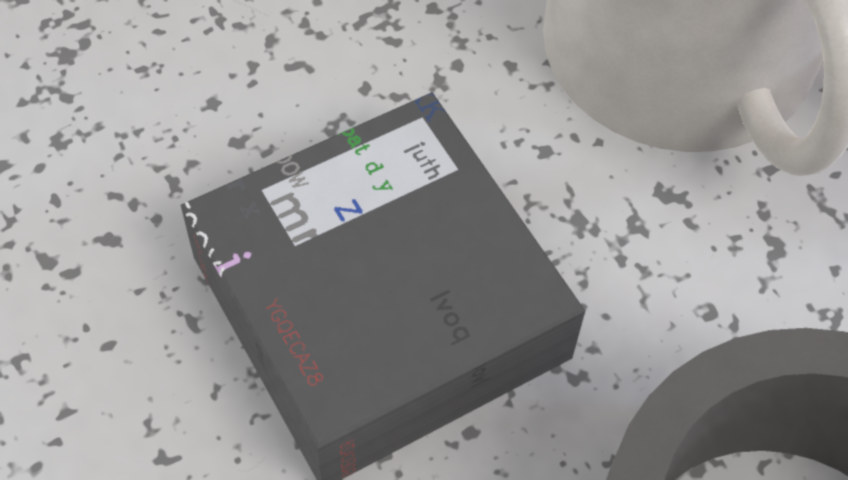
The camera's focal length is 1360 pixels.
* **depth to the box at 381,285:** 33.9 centimeters
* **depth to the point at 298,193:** 35.2 centimeters
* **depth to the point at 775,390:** 31.6 centimeters
